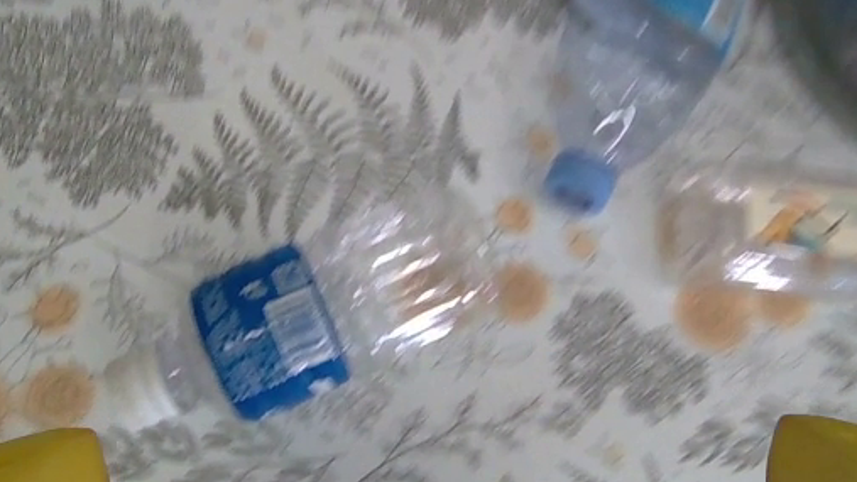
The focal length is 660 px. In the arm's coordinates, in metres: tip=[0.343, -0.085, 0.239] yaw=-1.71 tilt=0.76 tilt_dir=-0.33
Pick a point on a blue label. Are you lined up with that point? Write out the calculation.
Blue label: at (272, 347)
Going straight down, the gripper lands at: (345, 427)
Offset right in the image ≈ -0.031 m
Offset up in the image ≈ 0.030 m
Image right, in the arm's axes = (cos(yaw), sin(yaw)) = (cos(-1.71), sin(-1.71)) = (-0.139, -0.990)
Image up, in the arm's axes = (-sin(yaw), cos(yaw)) = (0.990, -0.139)
Move = offset right × image right + offset up × image up = -0.031 × (-0.139, -0.990) + 0.030 × (0.990, -0.139) = (0.034, 0.027) m
Goal = tip + move = (0.343, -0.085) + (0.034, 0.027) = (0.377, -0.058) m
Length of the move = √(0.034² + 0.027²) = 0.043 m
Lined up (within 0.02 m)? 0.043 ≥ 0.02, so no
